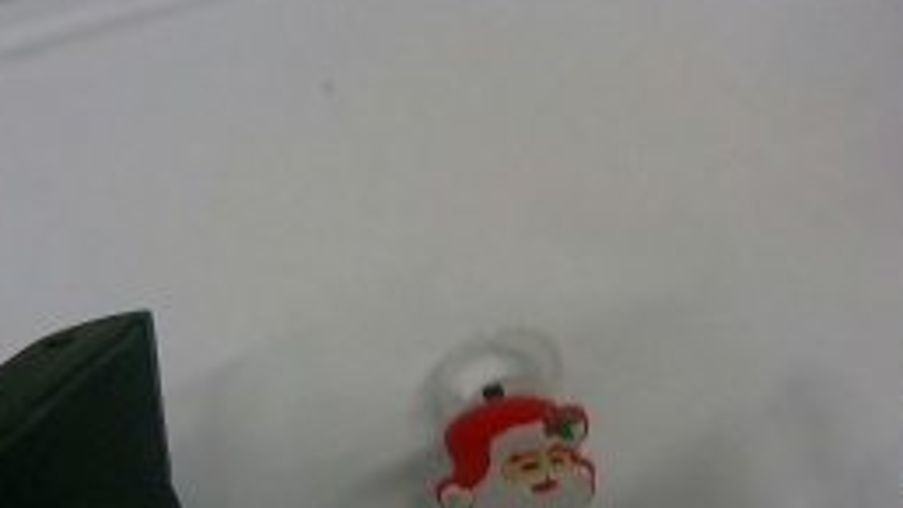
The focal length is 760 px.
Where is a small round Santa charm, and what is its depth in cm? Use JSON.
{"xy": [519, 478], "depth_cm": 10.8}
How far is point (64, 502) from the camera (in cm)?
7.0
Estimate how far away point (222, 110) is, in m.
0.164
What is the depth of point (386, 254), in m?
0.146
